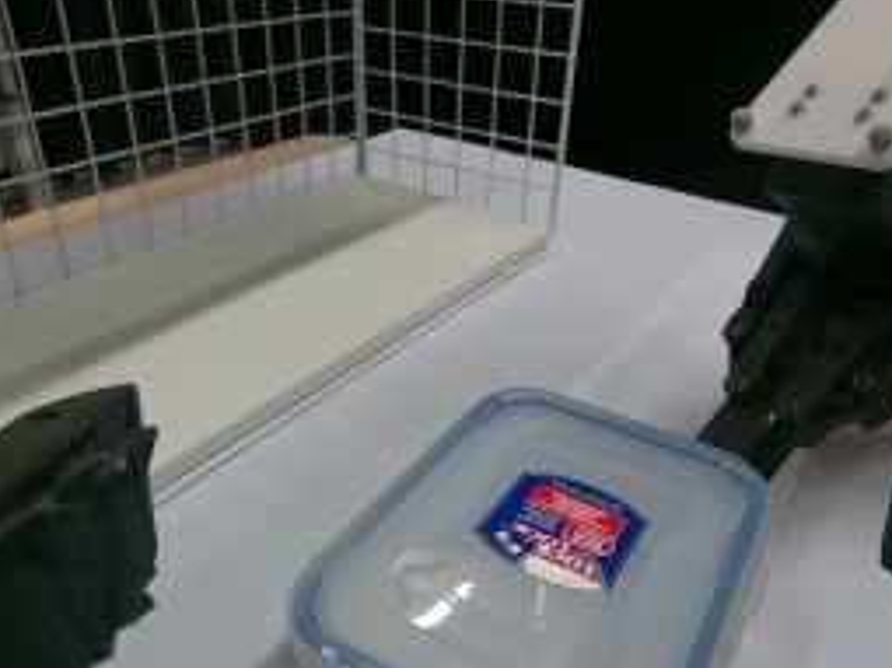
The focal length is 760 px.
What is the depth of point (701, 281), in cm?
45.6
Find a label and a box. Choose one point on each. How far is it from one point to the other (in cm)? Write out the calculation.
Label: at (564, 529), depth ≈ 19.6 cm
Box: at (522, 606), depth ≈ 17.5 cm
Gap in the image plane ≈ 1.9 cm
Depth gap = 19.6 − 17.5 = 2.1 cm
Total distance = √(gap in the image plane² + depth gap²) = √(1.9² + 2.1²) = 2.8 cm
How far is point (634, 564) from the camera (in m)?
0.188
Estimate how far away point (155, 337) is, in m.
0.341
